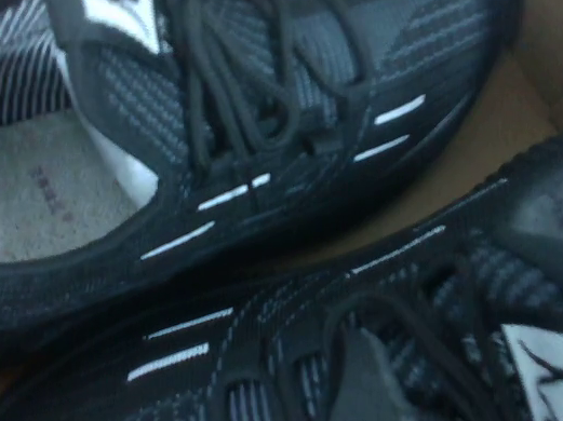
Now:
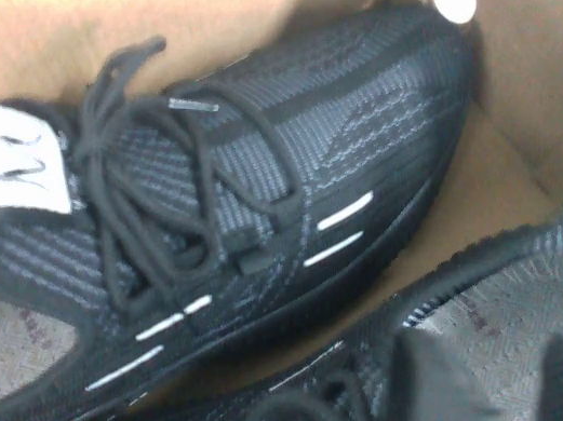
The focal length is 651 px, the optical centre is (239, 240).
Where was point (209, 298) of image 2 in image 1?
[268, 177]
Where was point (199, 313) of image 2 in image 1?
[258, 191]
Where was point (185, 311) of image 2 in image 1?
[252, 184]
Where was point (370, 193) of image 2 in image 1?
[422, 96]
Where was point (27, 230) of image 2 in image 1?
[123, 62]
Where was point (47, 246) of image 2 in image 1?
[139, 85]
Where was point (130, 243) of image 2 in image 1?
[219, 97]
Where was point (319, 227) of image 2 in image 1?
[376, 121]
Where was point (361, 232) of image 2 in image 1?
[407, 136]
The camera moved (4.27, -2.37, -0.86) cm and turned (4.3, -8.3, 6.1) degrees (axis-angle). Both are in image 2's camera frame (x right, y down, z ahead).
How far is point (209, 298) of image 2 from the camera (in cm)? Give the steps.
Match in image 1: (268, 177)
Lens distortion: small
With the camera's turn undone = (268, 177) rotated by (-4.3, 8.3, -6.1) degrees = (359, 218)
Parallax in x = 359 - 209 = 150 px
Pixels from centre = 359 - 239 = 120 px
Depth = (focal length × move right - pixels from centre × move ahead) / parallax = (651 × 4.27 - 120 × (-0.86)) / 150 = (2779.77 - (-103.2)) / 150 = 2882.97 / 150 = 19.2 cm
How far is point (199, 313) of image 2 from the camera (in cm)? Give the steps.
Match in image 1: (258, 191)
Lens distortion: small
With the camera's turn undone = (258, 191) rotated by (-4.3, 8.3, -6.1) degrees = (350, 233)
Parallax in x = 350 - 199 = 151 px
Pixels from centre = 350 - 239 = 111 px
Depth = (focal length × move right - pixels from centre × move ahead) / parallax = (651 × 4.27 - 111 × (-0.86)) / 151 = (2779.77 - (-95.46)) / 151 = 2875.23 / 151 = 19.0 cm
